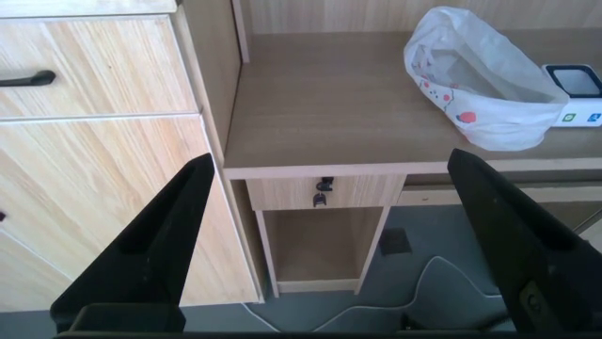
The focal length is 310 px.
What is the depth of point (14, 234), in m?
0.614
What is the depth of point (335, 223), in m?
1.105
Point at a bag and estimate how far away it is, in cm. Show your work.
Location: (480, 79)
Opposite edges: (417, 24), (542, 139)
Span in pixels = √((542 - 417)² + (139 - 24)²) = 170 px
True span ≈ 33.7 cm
Distance = focal length · true span / span in pixels = 310 · 33.7 / 170 = 61.5 cm
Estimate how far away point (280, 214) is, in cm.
112.5
